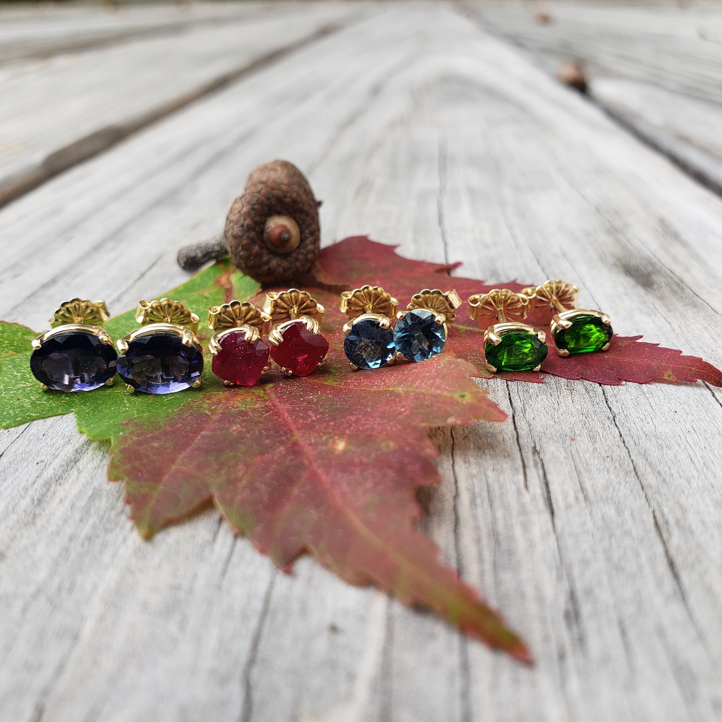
[INFO] range to the acorn located at x=267, y=228: 10.7 centimeters
[INFO] the gold stud earring located at x=75, y=349 observed depth: 8.9 centimeters
[INFO] the red ruby gemstone earring located at x=296, y=331 camera range: 9.0 centimeters
[INFO] straight-line distance the gold stud earring located at x=75, y=349 to the acorn located at x=267, y=228: 2.9 centimeters
[INFO] true distance the green chrome diopside earring located at x=570, y=318 to the red ruby gemstone earring located at x=296, y=331: 2.9 centimeters
